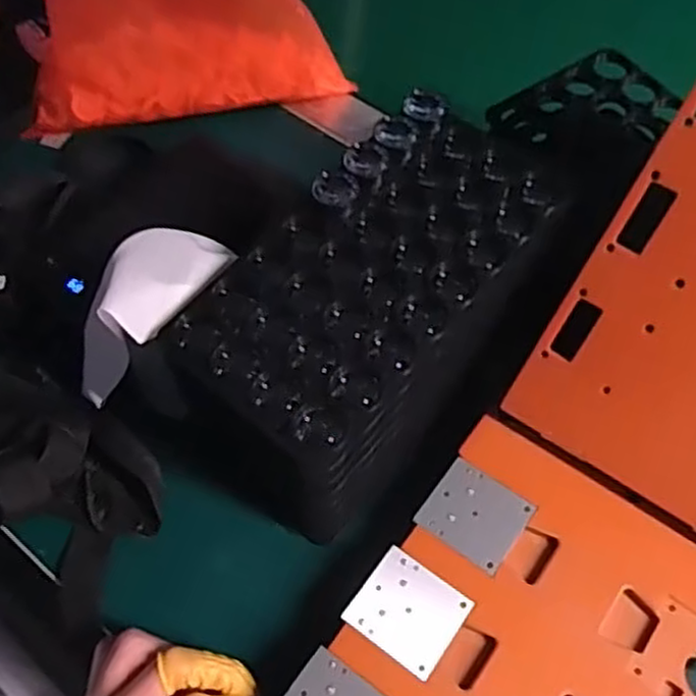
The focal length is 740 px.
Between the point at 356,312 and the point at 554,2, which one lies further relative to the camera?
the point at 554,2

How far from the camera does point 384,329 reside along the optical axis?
0.331 m

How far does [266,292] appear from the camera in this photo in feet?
1.117

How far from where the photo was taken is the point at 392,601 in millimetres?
353

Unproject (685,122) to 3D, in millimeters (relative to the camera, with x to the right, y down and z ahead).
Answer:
(143, -95, 328)

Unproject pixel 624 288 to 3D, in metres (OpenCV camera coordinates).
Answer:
(0.128, -0.027, 0.355)

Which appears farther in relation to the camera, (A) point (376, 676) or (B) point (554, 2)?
(B) point (554, 2)

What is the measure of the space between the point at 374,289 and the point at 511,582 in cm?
15.9

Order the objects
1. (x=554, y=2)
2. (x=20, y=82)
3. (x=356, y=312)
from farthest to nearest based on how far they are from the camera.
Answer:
1. (x=554, y=2)
2. (x=20, y=82)
3. (x=356, y=312)

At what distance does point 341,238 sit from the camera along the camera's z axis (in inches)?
13.94

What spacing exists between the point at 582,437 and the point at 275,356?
0.549ft

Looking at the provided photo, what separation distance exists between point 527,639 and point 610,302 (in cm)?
16.5

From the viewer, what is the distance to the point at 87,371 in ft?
1.323

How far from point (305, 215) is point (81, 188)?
0.214 meters

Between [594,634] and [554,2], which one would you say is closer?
[594,634]

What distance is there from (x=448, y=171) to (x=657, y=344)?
0.426 ft

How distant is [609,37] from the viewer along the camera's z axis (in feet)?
2.537

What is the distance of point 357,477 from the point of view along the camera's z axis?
40.1 cm

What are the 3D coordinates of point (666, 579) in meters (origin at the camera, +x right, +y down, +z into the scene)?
(0.155, 0.114, 0.365)

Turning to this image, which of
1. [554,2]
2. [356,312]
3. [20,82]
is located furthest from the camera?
[554,2]

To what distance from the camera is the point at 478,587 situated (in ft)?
1.180

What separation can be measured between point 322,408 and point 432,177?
0.443ft

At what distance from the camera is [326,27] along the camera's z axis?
3.600 ft
